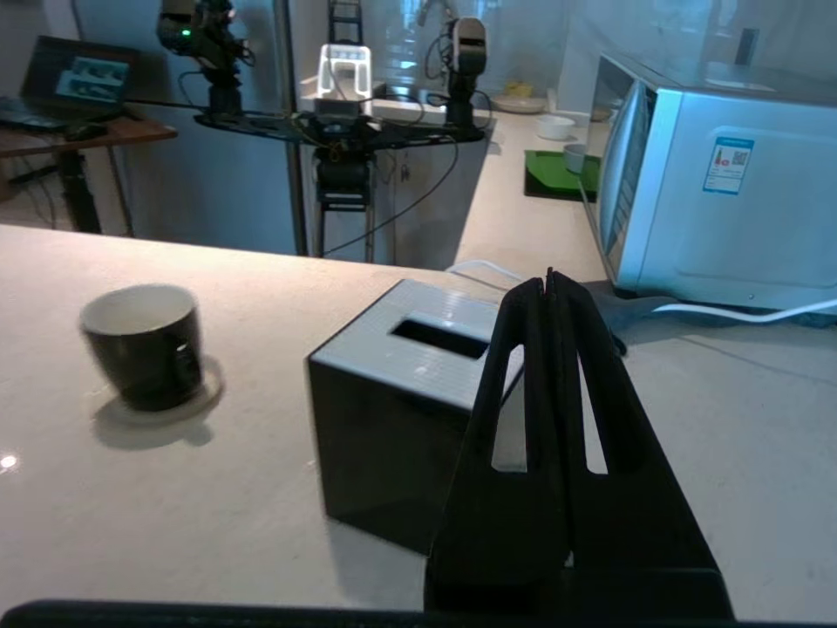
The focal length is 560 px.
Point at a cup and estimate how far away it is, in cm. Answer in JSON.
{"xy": [146, 344], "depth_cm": 46.7}
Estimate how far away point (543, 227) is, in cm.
100.3
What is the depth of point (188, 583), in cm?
37.6
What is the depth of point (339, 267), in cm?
79.9
